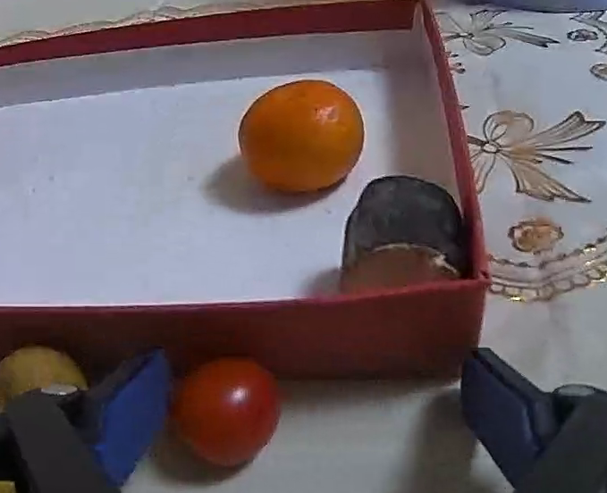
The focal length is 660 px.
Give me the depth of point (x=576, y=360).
Somewhere near 0.166 meters.
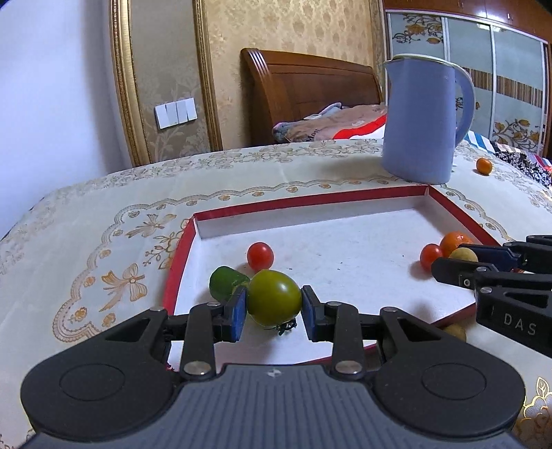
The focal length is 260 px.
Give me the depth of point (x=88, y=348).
Somewhere near 0.057 meters.
